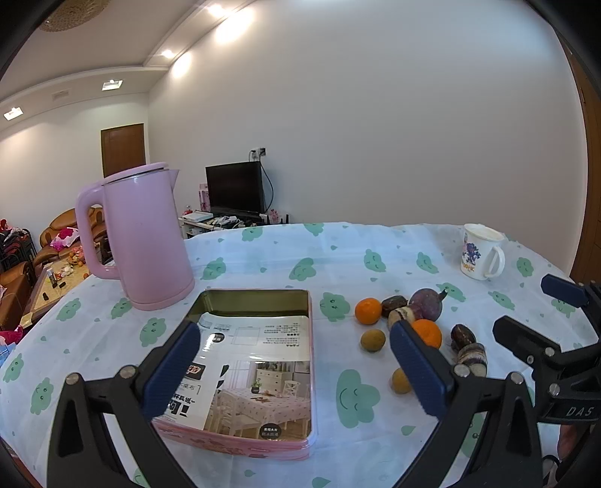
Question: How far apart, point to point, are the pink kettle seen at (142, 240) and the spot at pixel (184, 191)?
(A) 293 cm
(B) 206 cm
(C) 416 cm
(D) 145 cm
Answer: (A) 293 cm

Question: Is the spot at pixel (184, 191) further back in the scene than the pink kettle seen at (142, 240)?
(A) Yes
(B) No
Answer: (A) Yes

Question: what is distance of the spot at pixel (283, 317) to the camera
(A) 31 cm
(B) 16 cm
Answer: (A) 31 cm

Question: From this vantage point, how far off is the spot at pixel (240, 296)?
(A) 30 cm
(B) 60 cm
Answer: (A) 30 cm

